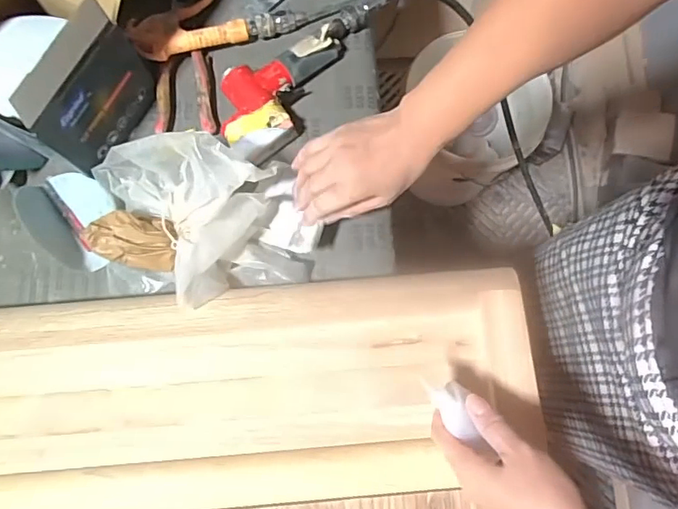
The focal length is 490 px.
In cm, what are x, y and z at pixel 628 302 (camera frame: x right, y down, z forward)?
(23.2, 3.9, 39.0)

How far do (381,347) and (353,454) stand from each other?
101 millimetres

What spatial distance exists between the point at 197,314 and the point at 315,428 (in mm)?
155

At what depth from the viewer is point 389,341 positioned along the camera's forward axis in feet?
1.55

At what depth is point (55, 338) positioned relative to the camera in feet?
1.53

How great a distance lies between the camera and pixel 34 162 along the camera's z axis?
21.44 inches

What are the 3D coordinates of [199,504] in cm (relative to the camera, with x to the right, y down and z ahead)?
(-12.3, 22.2, 43.3)

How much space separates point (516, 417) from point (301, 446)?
196mm

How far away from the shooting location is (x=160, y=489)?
439mm

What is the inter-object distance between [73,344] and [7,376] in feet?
0.23

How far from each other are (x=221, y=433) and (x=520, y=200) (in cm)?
114.4

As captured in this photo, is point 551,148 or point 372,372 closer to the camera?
point 372,372

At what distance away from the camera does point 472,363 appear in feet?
1.52

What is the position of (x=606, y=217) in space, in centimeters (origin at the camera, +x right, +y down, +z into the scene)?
(30.8, -4.2, 56.3)

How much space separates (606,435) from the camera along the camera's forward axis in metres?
0.58

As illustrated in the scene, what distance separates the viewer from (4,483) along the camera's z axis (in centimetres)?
44.6

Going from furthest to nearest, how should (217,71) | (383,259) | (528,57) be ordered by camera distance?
(217,71) → (383,259) → (528,57)

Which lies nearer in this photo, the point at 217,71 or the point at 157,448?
the point at 157,448

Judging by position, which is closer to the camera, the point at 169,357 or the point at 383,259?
the point at 169,357

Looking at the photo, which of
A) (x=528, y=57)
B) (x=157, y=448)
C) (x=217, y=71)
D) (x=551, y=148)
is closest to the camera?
(x=528, y=57)

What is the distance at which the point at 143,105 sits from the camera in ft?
1.78

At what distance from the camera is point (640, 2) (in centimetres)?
29.7

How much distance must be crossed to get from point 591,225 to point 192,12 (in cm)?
53.4
